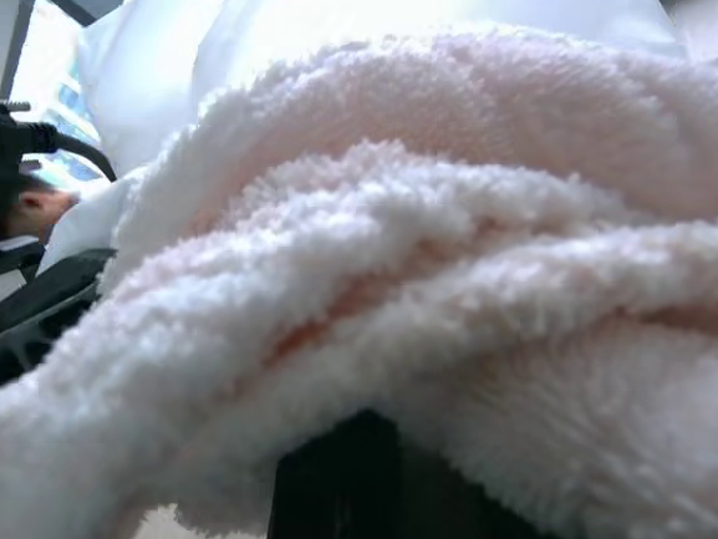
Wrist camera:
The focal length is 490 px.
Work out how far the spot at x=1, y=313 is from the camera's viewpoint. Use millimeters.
Looks like 99 mm.
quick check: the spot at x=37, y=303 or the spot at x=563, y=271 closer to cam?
It looks like the spot at x=563, y=271 is nearer.
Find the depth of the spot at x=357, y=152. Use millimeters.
It's about 61 mm away.
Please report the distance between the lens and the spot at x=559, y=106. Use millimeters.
The spot at x=559, y=106 sits about 64 mm away.
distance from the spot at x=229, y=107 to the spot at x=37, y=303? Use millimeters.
Roughly 64 mm in a straight line.
